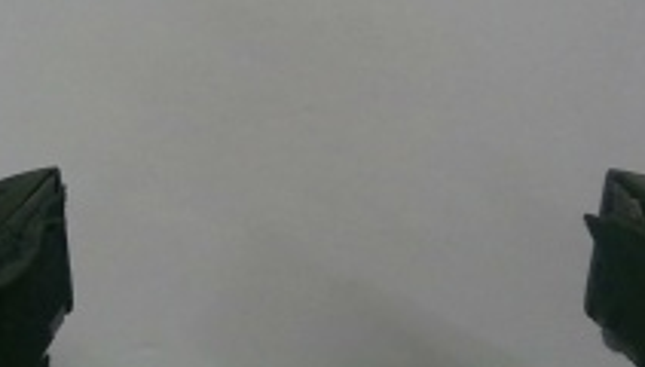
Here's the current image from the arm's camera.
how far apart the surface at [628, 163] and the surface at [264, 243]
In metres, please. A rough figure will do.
Close to 0.09 metres.

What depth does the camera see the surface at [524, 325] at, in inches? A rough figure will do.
Depth: 6 inches.

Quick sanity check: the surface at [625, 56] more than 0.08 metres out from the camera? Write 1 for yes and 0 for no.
1

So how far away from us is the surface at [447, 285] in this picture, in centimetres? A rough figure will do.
I'd estimate 14 centimetres.

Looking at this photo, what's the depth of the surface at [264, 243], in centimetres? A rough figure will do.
Roughly 14 centimetres from the viewpoint.

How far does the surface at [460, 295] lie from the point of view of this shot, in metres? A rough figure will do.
It's 0.14 metres away.

